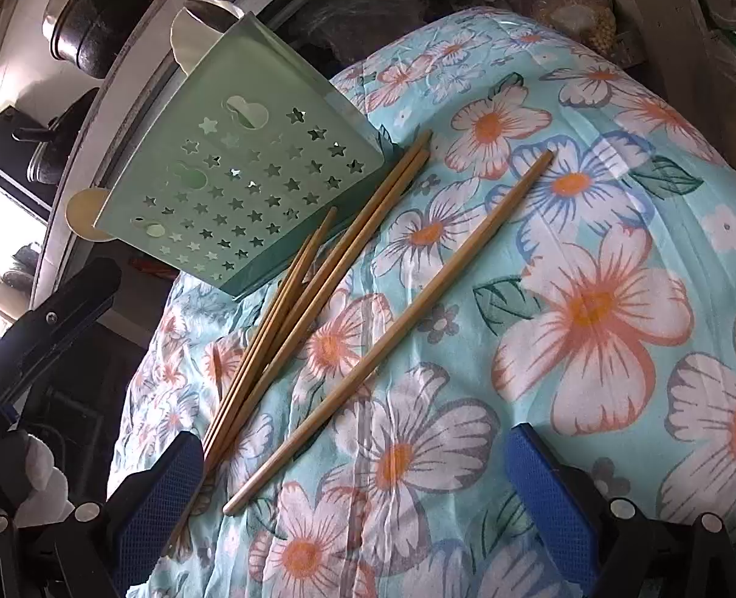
> camera to the spot at pixel 448,283 distance pls
It's roughly 15.1 cm from the lens.
> how far between the spot at pixel 448,283 and the spot at pixel 76,419
Estimated: 151.1 cm.
> Distance of the spot at pixel 505,222 from camera < 30 cm? Answer yes or no.
yes
> What's the depth of the spot at pixel 189,243 in this frame?
I'd say 25.2 cm.
> How far off is the spot at pixel 76,419 from whoever took this picture?
Maybe 104.4 cm.
> how much deeper in the frame is the spot at pixel 70,148 than the spot at pixel 625,417
The gap is 56.3 cm.
> Camera-to-spot at pixel 464,463 range?
It's about 10.6 cm away.
> What's the straight distance from the spot at pixel 70,148 over to the spot at pixel 189,243?
Around 78.7 cm.
